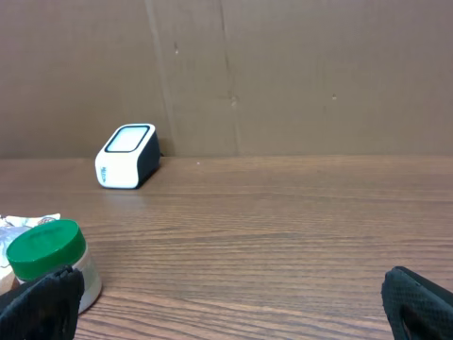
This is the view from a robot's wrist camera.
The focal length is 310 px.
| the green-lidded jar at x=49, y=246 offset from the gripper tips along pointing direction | 16.3cm |
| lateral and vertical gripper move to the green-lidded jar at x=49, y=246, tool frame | left by 18.4cm and down by 12.0cm |
